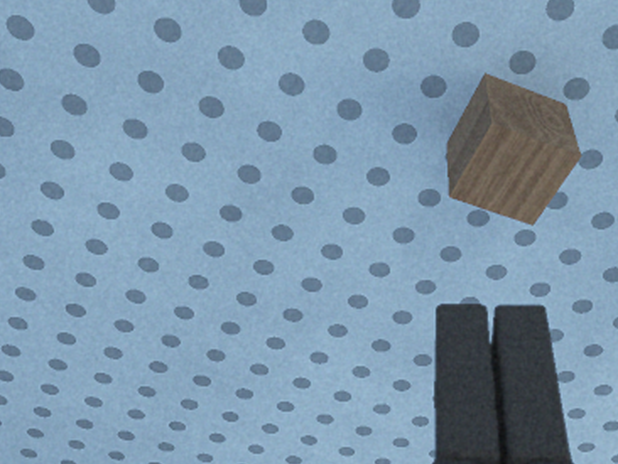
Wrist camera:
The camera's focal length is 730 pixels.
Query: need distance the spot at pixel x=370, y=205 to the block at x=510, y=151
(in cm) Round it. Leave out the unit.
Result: 7
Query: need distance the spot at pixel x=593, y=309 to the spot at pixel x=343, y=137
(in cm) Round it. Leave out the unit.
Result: 13
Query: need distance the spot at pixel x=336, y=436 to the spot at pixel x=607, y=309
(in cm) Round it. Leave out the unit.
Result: 15
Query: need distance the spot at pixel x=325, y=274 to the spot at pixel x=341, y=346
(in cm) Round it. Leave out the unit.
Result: 5
